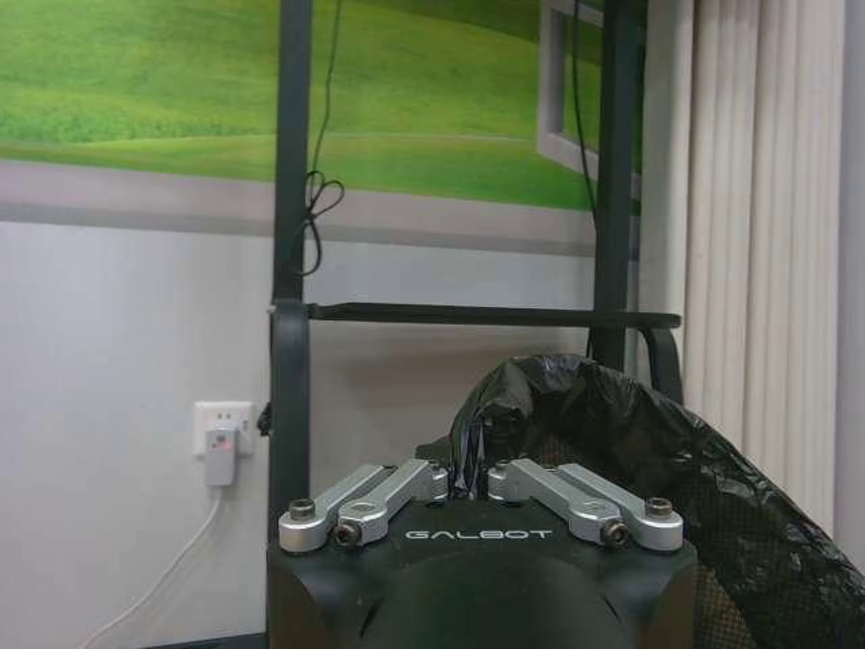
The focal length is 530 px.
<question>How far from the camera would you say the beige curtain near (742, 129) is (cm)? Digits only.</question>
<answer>89.4</answer>
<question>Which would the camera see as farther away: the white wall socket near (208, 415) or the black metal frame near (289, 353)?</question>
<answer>white wall socket</answer>
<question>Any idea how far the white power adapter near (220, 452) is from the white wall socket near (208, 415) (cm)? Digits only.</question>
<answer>6.1</answer>
